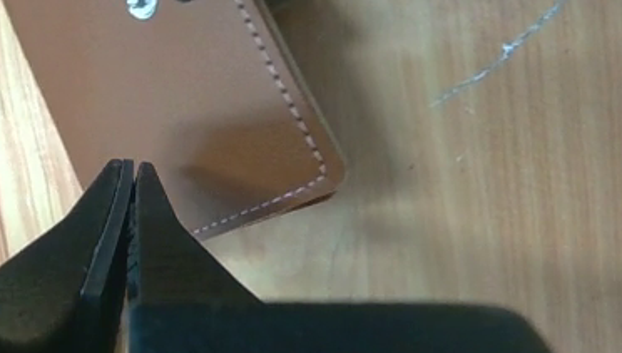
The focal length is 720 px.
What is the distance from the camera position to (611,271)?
0.452 ft

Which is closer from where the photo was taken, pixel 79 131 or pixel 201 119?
pixel 201 119

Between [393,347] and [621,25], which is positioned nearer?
[393,347]

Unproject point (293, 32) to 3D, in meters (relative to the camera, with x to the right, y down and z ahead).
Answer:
(-0.004, -0.031, 0.154)

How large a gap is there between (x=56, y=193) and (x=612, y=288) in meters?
0.146

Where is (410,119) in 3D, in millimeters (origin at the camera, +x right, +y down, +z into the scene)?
(19, -12, 147)

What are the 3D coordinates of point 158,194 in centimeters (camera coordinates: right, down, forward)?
(-2.6, 0.3, 11.9)

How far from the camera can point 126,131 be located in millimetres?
160

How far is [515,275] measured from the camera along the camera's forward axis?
14.6 cm

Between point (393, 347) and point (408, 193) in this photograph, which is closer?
point (393, 347)

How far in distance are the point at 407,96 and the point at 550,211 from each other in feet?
0.105

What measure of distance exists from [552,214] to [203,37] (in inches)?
2.80

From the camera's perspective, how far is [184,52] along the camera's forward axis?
0.475 feet

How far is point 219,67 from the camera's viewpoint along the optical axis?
0.141 metres

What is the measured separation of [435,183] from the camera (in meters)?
0.149

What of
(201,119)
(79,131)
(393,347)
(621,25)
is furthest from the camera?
(79,131)

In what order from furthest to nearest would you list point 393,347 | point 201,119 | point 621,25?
point 201,119, point 621,25, point 393,347

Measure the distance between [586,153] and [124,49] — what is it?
3.60 inches

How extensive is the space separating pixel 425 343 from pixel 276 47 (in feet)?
0.340

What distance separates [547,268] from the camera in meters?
0.143

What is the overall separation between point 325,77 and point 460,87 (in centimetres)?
2.8

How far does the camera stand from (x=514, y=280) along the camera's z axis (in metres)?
0.147

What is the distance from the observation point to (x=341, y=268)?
16.5 cm
